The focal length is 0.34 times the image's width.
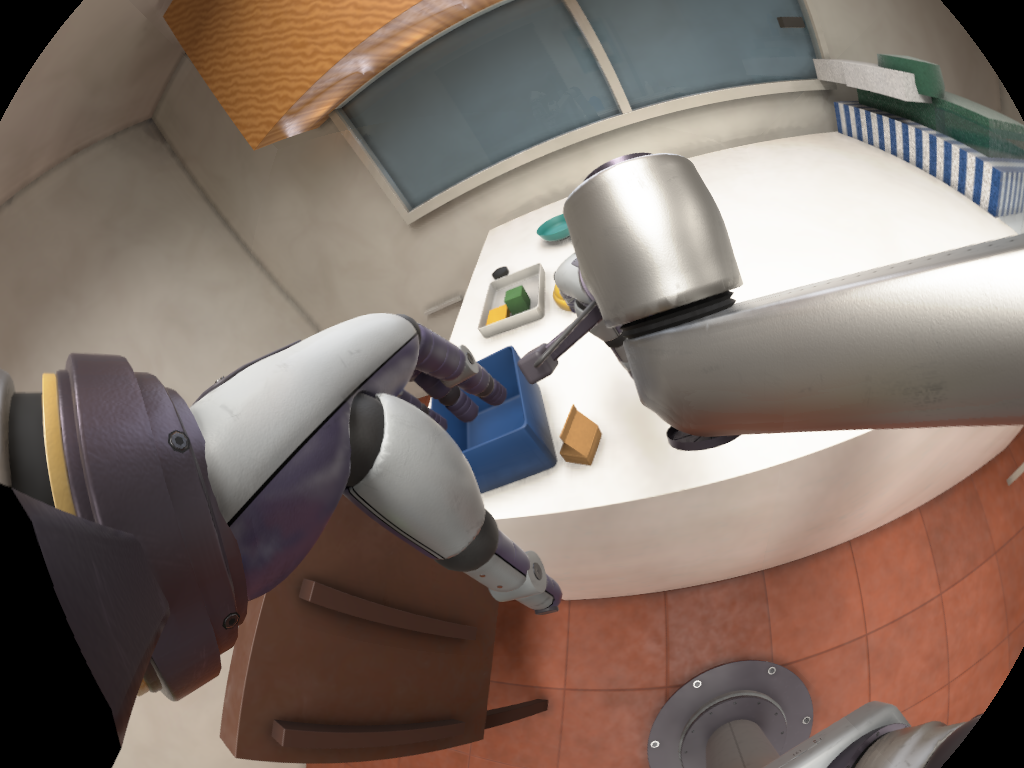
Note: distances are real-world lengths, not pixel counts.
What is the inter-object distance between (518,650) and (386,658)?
896mm

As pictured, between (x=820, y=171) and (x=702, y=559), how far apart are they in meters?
1.209

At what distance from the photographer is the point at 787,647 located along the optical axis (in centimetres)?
62.0

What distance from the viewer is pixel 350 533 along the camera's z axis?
45.9 cm

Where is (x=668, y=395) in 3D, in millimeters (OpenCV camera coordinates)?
(63, 5, 131)

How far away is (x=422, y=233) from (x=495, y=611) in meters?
1.598

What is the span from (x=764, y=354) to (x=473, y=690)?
0.831 meters

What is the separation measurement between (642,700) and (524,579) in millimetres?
1232

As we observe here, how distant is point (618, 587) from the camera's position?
899mm

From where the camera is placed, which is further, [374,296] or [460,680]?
[374,296]

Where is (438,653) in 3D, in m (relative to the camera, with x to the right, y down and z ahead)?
(-0.141, 0.516, 0.514)

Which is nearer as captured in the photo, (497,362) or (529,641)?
(497,362)

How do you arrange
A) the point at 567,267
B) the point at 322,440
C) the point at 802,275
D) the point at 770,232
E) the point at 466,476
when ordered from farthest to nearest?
the point at 770,232 → the point at 802,275 → the point at 567,267 → the point at 466,476 → the point at 322,440

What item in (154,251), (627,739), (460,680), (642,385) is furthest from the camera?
(154,251)

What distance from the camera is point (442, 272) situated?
5.664 ft

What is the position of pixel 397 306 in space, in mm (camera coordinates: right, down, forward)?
(-666, -451, 1909)

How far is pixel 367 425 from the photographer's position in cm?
7.6

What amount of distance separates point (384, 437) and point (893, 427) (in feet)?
0.500

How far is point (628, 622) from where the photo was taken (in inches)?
38.16

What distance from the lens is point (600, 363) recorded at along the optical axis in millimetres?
596

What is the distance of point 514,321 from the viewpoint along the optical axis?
77.9 centimetres

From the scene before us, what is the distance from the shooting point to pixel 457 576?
2.119ft

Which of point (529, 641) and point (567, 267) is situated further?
point (529, 641)
